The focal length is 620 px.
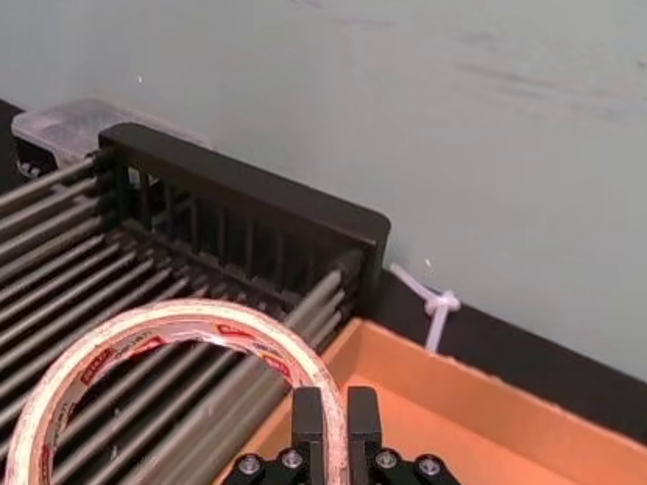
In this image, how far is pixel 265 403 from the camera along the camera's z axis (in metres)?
0.29

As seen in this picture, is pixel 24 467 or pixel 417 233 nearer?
pixel 24 467

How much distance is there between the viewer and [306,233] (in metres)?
0.35

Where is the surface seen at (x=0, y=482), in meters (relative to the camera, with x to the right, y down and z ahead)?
(-0.148, 0.110, 0.281)

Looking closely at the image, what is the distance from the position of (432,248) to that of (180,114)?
24.6 centimetres

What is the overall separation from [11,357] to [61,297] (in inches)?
2.11

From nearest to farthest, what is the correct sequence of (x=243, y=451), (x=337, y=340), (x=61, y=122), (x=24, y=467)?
(x=24, y=467) < (x=243, y=451) < (x=337, y=340) < (x=61, y=122)

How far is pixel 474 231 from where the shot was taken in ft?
1.37

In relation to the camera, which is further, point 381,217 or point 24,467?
point 381,217

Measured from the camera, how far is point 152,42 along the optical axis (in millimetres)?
506

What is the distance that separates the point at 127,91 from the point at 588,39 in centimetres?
39.1

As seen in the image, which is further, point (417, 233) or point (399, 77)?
point (417, 233)

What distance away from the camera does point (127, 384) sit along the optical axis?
1.079 feet

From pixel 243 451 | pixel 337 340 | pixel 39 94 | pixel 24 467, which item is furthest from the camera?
pixel 39 94

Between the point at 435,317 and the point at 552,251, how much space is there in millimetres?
85

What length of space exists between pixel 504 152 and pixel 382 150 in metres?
0.09

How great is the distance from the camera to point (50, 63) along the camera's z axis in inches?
23.33

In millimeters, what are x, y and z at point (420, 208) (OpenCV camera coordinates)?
(68, -24, 432)

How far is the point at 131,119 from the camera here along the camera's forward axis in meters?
0.52

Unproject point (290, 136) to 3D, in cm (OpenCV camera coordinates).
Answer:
(-2.5, -8.2, 46.8)

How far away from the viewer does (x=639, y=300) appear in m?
0.38

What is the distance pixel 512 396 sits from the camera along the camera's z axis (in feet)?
1.04

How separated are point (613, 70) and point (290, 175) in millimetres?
244
